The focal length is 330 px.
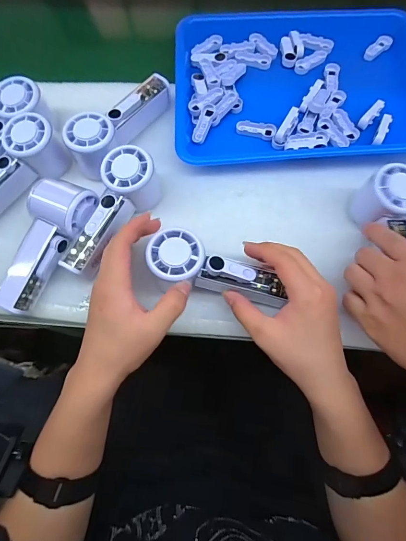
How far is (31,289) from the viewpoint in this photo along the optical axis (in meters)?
0.371

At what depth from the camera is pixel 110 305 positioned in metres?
0.303

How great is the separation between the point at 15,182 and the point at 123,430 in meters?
0.340

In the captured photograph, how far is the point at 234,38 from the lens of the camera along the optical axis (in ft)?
1.601

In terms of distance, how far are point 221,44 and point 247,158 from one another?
0.198 meters

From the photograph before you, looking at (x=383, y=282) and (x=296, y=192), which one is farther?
(x=296, y=192)

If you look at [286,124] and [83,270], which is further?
[286,124]

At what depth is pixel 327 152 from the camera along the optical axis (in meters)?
0.399

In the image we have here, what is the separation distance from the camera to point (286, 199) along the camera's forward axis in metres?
0.405

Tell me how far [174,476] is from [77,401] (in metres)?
0.205

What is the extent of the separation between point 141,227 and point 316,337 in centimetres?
19.3

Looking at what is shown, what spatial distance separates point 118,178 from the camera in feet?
1.199

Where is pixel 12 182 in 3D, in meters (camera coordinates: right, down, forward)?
(-0.226, -0.104, 0.403)

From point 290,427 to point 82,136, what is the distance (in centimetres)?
44.6

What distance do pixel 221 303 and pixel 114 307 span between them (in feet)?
0.394

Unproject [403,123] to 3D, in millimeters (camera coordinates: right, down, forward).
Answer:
(256, -188, 421)

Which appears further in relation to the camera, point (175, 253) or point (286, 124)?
point (286, 124)

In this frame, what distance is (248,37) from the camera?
48.7cm

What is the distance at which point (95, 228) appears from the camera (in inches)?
14.29

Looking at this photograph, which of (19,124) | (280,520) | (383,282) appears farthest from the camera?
(19,124)

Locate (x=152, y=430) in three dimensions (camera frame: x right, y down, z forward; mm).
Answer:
(-68, 215, 449)

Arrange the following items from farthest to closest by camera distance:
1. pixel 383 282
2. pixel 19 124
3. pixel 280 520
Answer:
pixel 19 124 > pixel 280 520 > pixel 383 282

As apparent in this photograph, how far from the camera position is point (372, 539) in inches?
12.60
